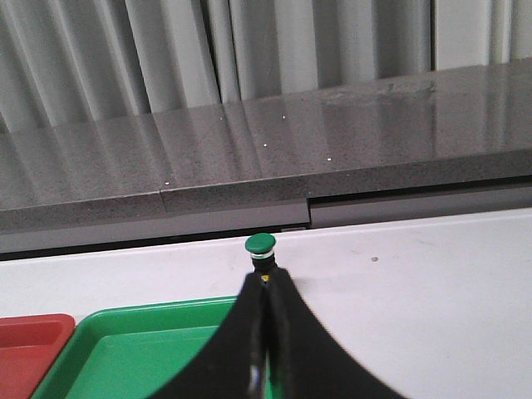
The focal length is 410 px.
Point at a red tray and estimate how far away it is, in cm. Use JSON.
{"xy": [32, 340], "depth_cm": 50.6}
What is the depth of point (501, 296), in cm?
44.3
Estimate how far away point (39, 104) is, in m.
1.323
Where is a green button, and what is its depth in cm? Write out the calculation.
Pixel: (261, 243)
Edge pixels: (245, 243), (275, 243)
Apparent size = 275 - 245 = 30 px
Real size ~ 3.6 cm
Depth = focal length * real size / apparent size = 410 * 3.6 / 30 = 49.2 cm
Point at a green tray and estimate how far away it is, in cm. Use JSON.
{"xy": [122, 352], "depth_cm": 46.8}
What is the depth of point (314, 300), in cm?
48.9
